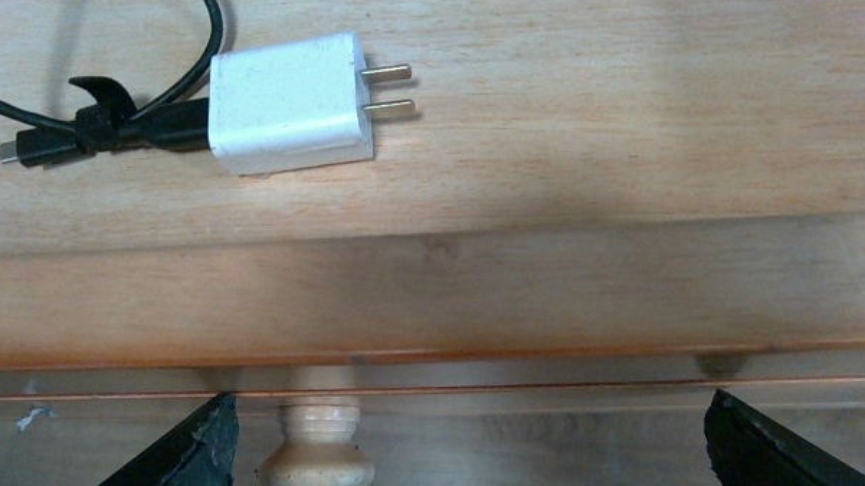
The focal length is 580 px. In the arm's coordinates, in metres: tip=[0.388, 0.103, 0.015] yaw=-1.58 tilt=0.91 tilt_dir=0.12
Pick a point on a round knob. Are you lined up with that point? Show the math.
Round knob: pixel (317, 456)
Spot straight below the gripper: (457, 402)
Error right in the image ≈ -0.024 m
Error up in the image ≈ -0.009 m
Image right, in the arm's axes = (cos(yaw), sin(yaw)) = (cos(-1.58), sin(-1.58)) = (-0.009, -1.000)
Image up, in the arm's axes = (-sin(yaw), cos(yaw)) = (1.000, -0.009)
Move = error right × image right + error up × image up = -0.024 × (-0.009, -1.000) + (-0.009) × (1.000, -0.009) = (-0.009, 0.024) m
Target = tip + move = (0.388, 0.103) + (-0.009, 0.024) = (0.379, 0.127) m
Distance to move = √((-0.009)² + 0.024²) = 0.026 m
Lined up (within 0.02 m)? 0.026 ≥ 0.02, so no
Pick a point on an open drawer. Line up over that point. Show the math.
Open drawer: pixel (599, 38)
Spot straight below the gripper: (457, 402)
Error right in the image ≈ 0.041 m
Error up in the image ≈ 0.115 m
Image right, in the arm's axes = (cos(yaw), sin(yaw)) = (cos(-1.58), sin(-1.58)) = (-0.009, -1.000)
Image up, in the arm's axes = (-sin(yaw), cos(yaw)) = (1.000, -0.009)
Move = error right × image right + error up × image up = 0.041 × (-0.009, -1.000) + 0.115 × (1.000, -0.009) = (0.115, -0.042) m
Target = tip + move = (0.388, 0.103) + (0.115, -0.042) = (0.503, 0.061) m
Distance to move = √(0.115² + (-0.042)²) = 0.122 m
Lined up already (within 0.02 m)? 0.122 ≥ 0.02, so no
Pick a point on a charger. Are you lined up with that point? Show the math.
Charger: pixel (288, 105)
Spot straight below the gripper: (457, 402)
Error right in the image ≈ -0.043 m
Error up in the image ≈ 0.077 m
Image right, in the arm's axes = (cos(yaw), sin(yaw)) = (cos(-1.58), sin(-1.58)) = (-0.009, -1.000)
Image up, in the arm's axes = (-sin(yaw), cos(yaw)) = (1.000, -0.009)
Move = error right × image right + error up × image up = -0.043 × (-0.009, -1.000) + 0.077 × (1.000, -0.009) = (0.077, 0.042) m
Target = tip + move = (0.388, 0.103) + (0.077, 0.042) = (0.465, 0.145) m
Distance to move = √(0.077² + 0.042²) = 0.088 m
Lined up (within 0.02 m)? 0.088 ≥ 0.02, so no
